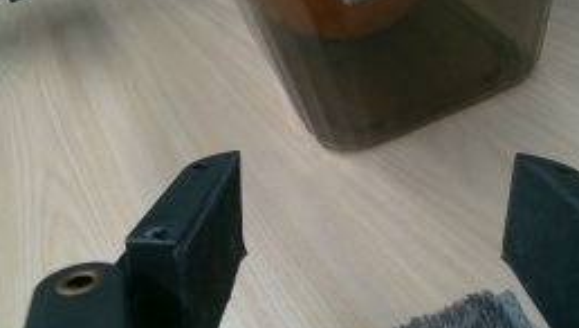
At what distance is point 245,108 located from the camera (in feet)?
0.94

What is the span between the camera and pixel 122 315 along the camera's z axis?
60 millimetres

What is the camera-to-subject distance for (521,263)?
9.2cm

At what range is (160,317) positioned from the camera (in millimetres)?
72

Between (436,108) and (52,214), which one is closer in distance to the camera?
(436,108)

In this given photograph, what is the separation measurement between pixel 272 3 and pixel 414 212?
0.10 metres

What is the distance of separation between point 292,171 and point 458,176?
79 millimetres

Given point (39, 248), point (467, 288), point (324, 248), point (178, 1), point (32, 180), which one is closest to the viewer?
point (467, 288)

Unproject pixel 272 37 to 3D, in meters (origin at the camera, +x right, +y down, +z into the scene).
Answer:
(-0.006, -0.049, 0.188)

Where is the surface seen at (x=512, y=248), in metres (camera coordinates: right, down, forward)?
(0.045, 0.017, 0.096)

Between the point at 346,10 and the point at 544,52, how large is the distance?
13.6cm

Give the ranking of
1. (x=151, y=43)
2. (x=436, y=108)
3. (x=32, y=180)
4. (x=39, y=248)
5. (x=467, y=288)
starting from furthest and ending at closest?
(x=151, y=43) → (x=32, y=180) → (x=39, y=248) → (x=436, y=108) → (x=467, y=288)

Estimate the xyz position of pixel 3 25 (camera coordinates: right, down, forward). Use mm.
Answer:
(-275, -134, 486)

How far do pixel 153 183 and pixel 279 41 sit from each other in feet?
0.38

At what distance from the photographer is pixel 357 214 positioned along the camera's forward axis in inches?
8.32

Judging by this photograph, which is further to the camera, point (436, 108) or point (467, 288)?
point (436, 108)

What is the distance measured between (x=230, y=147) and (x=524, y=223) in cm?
19.4

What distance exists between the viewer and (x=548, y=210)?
0.268ft

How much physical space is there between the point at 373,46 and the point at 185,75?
6.87 inches

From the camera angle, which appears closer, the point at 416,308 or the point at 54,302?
the point at 54,302

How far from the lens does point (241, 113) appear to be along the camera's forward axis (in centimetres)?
28.5

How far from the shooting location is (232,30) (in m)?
0.36

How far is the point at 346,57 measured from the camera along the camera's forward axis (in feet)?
0.63
